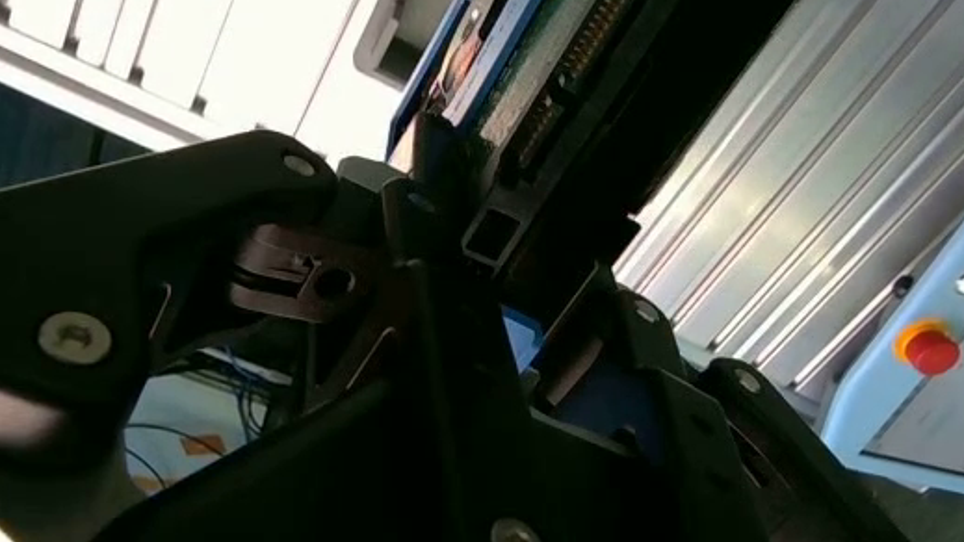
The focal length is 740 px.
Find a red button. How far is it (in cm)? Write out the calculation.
Location: (925, 348)
Opposite edges: (911, 325), (943, 373)
Size in pixels = √((943 − 911)² + (373 − 325)²) = 58 px
True size ≈ 3.6 cm
Depth = focal length × true size ÷ size in pixels = 740 × 3.6 ÷ 58 = 45.9 cm
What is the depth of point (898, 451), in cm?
54.8
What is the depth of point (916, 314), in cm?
47.9
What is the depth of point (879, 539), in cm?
9.7
